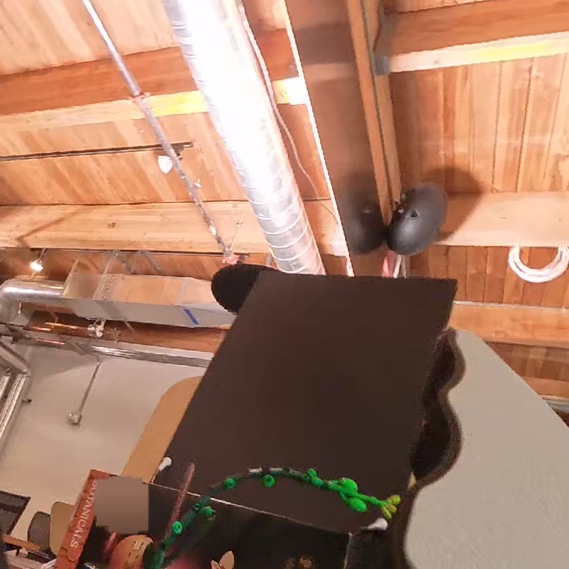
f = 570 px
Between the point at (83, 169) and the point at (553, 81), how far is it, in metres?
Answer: about 3.15 metres
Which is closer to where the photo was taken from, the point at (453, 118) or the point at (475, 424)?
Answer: the point at (475, 424)
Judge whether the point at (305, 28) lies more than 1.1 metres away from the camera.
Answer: yes
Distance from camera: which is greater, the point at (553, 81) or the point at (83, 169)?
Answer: the point at (83, 169)
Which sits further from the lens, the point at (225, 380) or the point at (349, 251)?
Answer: the point at (349, 251)
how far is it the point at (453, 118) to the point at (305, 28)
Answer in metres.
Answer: about 1.68 metres
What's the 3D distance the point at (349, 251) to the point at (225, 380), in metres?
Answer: about 2.08 metres
